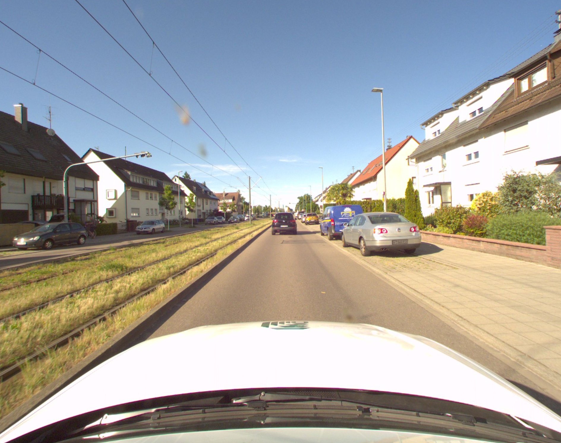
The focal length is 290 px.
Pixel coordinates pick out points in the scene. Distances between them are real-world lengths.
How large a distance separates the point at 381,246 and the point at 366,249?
2.54 feet

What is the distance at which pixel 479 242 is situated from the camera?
30.6 feet

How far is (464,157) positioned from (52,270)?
22484 millimetres

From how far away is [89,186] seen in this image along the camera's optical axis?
111 feet

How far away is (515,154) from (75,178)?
38473mm

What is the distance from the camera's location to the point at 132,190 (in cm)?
4303

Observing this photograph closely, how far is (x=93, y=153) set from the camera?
40.7 metres

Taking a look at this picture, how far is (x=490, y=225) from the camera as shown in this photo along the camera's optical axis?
9.75m

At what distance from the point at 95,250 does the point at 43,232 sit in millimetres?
4359

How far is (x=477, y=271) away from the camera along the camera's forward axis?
21.9 feet

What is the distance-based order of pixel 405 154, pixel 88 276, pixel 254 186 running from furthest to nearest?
pixel 254 186, pixel 405 154, pixel 88 276

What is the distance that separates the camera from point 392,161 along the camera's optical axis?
36.2 meters

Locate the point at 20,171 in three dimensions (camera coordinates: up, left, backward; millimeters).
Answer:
(4101, 21391, -23664)

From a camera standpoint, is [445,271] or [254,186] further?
[254,186]

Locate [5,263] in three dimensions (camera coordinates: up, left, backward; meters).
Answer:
(-1.57, 10.51, -11.09)

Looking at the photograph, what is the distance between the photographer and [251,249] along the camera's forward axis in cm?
1226

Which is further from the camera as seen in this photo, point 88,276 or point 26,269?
point 26,269

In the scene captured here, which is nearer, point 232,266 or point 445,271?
point 445,271

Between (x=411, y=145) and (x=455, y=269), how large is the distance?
112ft

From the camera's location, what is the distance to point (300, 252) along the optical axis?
1136cm

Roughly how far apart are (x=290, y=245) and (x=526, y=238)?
861cm

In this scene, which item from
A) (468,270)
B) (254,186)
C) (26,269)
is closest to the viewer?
(468,270)

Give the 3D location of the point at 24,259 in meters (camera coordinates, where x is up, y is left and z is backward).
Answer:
(-1.55, 10.64, -12.06)
